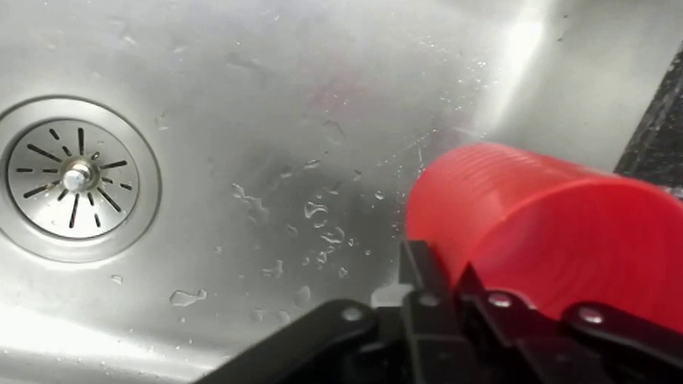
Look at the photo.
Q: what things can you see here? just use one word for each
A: cup, drain, gripper, droplets
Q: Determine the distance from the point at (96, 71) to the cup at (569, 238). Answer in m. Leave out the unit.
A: 0.300
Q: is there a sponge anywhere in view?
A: no, there's no sponge in view.
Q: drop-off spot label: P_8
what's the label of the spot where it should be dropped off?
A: it should be dropped off at P_8.
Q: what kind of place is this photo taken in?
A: it's inside a wet stainless steel sink.
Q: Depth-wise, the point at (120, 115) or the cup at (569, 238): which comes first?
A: cup at (569, 238)
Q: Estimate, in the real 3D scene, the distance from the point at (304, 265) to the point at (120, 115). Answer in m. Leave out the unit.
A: 0.170
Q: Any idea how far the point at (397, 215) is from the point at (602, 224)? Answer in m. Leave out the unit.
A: 0.241
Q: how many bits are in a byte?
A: eight bits
